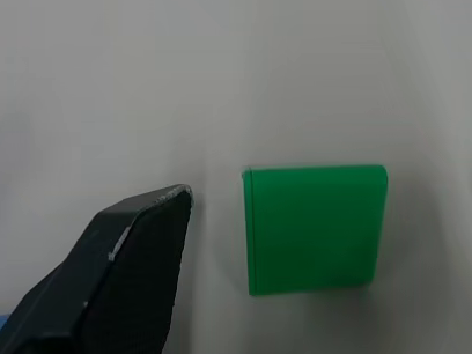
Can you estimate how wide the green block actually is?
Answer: around 3.1 cm
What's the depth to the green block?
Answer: around 10.0 cm
